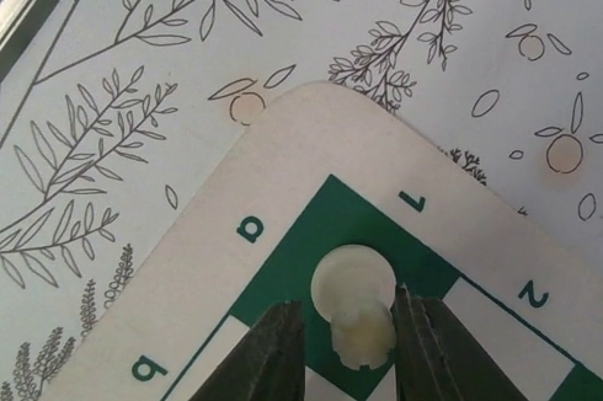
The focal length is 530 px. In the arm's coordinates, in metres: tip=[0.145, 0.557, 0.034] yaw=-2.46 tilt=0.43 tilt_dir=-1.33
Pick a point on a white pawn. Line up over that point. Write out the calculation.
White pawn: at (353, 278)
Where the gripper would land: (361, 330)
Offset right in the picture ≈ 0.001 m
Offset up in the picture ≈ 0.004 m
Picture right, in the arm's axes = (cos(yaw), sin(yaw)) = (cos(-2.46), sin(-2.46)) = (-0.777, -0.630)
Picture up, in the arm's axes = (-sin(yaw), cos(yaw)) = (0.630, -0.777)
Move = offset right × picture right + offset up × picture up = 0.001 × (-0.777, -0.630) + 0.004 × (0.630, -0.777) = (0.002, -0.004) m
Goal = tip + move = (0.145, 0.557) + (0.002, -0.004) = (0.147, 0.553) m
Length of the move = √(0.002² + (-0.004)²) = 0.004 m
Lined up already (within 0.02 m)? 0.004 < 0.02, so yes
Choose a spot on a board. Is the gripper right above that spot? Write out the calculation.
Board: at (327, 180)
Where the gripper would land: (361, 330)
Offset right in the picture ≈ -0.003 m
Offset up in the picture ≈ 0.025 m
Picture right, in the arm's axes = (cos(yaw), sin(yaw)) = (cos(-2.46), sin(-2.46)) = (-0.777, -0.630)
Picture up, in the arm's axes = (-sin(yaw), cos(yaw)) = (0.630, -0.777)
Move = offset right × picture right + offset up × picture up = -0.003 × (-0.777, -0.630) + 0.025 × (0.630, -0.777) = (0.018, -0.018) m
Goal = tip + move = (0.145, 0.557) + (0.018, -0.018) = (0.163, 0.539) m
Length of the move = √(0.018² + (-0.018)²) = 0.025 m
Lined up (within 0.02 m)? 0.025 ≥ 0.02, so no
